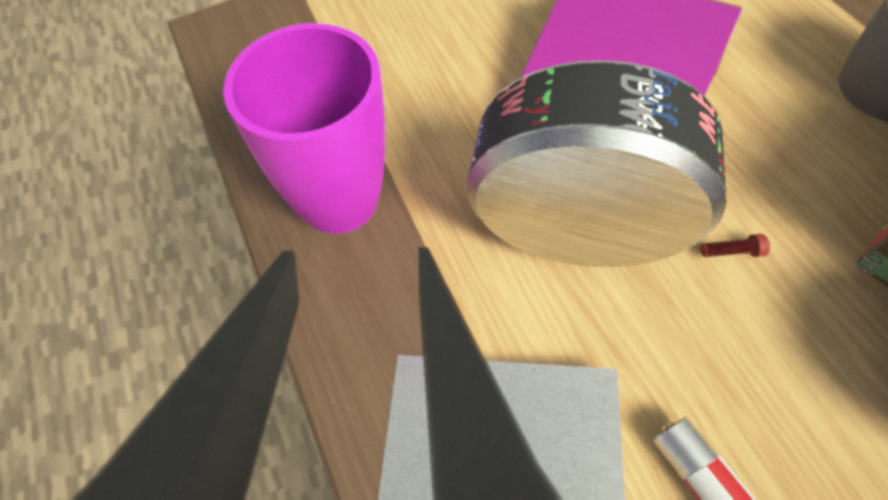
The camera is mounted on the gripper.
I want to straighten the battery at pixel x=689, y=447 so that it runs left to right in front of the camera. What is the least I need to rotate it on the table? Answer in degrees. 58
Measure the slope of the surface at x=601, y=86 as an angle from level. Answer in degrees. 7
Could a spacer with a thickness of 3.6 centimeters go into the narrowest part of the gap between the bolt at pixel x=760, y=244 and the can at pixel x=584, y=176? Nope
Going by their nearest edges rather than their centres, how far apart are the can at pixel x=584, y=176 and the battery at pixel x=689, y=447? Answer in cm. 5.4
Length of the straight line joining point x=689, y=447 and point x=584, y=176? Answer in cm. 9.4
